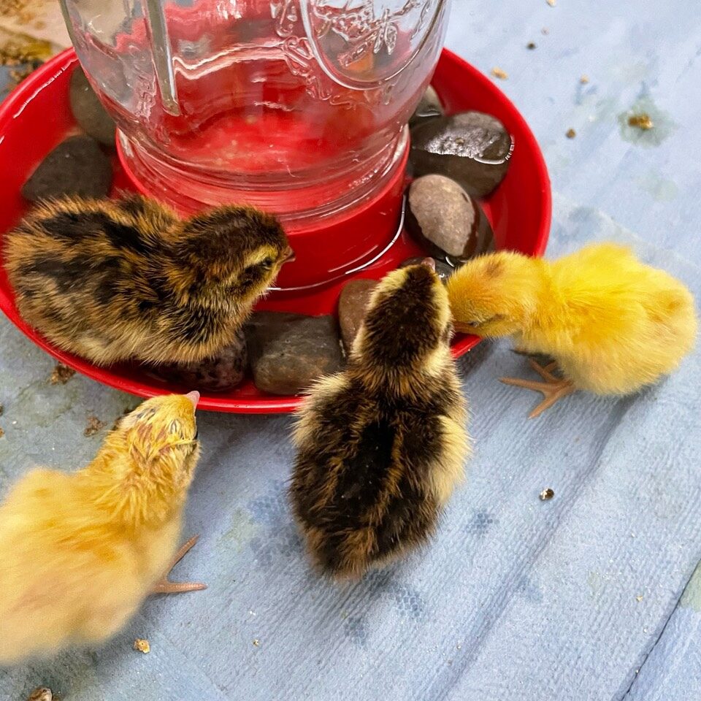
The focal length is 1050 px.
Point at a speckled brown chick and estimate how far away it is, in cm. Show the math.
Location: (382, 432)
Endpoints: (345, 577), (428, 266)
Span in the image = √((428 - 345)² + (577 - 266)²) = 322 px
Real span ≈ 6.7 cm
Distance = focal length · real span / span in the image = 1050 · 6.7 / 322 = 21.8 cm
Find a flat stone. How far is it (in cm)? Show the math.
Location: (463, 150)
Endpoints: (411, 142), (510, 158)
Span in the image = √((510 - 411)² + (158 - 142)²) = 100 px
Real span ≈ 2.7 cm
Distance = focal length · real span / span in the image = 1050 · 2.7 / 100 = 28.4 cm
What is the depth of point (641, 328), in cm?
24.3
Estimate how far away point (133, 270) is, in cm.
22.5
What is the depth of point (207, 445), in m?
0.257
